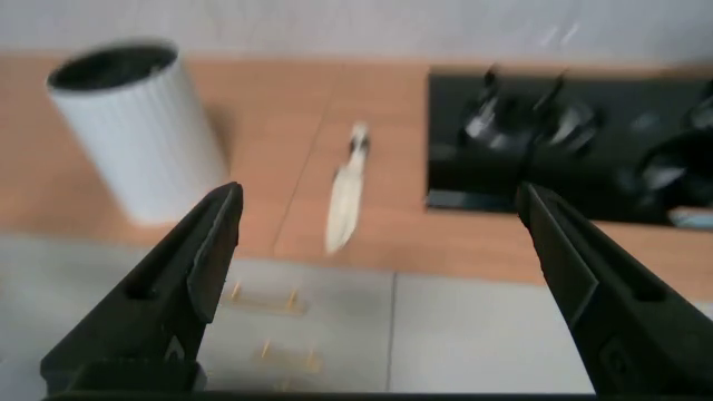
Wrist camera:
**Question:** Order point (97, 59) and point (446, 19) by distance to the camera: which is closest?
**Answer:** point (97, 59)

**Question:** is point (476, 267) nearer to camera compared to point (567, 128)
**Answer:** Yep

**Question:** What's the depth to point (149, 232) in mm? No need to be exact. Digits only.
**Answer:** 502

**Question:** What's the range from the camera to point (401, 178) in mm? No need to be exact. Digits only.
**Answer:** 551

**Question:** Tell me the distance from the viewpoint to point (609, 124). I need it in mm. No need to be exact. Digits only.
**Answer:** 620

